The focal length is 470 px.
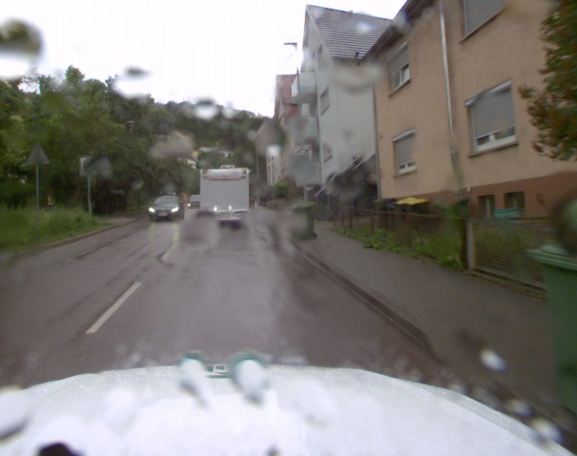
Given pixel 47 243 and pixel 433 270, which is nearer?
pixel 433 270

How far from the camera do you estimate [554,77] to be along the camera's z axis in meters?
5.30

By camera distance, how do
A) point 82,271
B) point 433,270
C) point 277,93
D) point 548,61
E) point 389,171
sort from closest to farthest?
point 548,61 < point 433,270 < point 82,271 < point 389,171 < point 277,93

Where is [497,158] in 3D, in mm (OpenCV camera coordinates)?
(4518, -1558, 11027)

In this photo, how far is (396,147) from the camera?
16.9 meters

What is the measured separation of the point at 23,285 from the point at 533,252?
7.31 metres

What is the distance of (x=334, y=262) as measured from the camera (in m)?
9.64

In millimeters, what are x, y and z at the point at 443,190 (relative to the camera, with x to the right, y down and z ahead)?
(4142, -1072, 13584)

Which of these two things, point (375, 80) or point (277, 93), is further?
point (277, 93)

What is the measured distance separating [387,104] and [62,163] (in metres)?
17.8

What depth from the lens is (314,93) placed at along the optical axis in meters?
28.3

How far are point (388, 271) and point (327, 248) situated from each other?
3539 millimetres

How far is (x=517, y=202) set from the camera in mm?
10819

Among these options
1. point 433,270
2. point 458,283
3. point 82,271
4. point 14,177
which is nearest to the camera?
point 458,283

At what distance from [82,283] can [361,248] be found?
254 inches

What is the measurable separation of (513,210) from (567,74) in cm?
503

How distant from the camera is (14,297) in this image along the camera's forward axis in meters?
6.61

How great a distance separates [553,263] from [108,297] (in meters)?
5.51

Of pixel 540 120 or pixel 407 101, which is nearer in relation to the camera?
pixel 540 120

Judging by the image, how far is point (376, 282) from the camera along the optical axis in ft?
24.1

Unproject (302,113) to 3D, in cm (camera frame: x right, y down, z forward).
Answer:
(83, -820, 3351)

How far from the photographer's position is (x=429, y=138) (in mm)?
14184

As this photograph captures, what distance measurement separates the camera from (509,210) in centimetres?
996
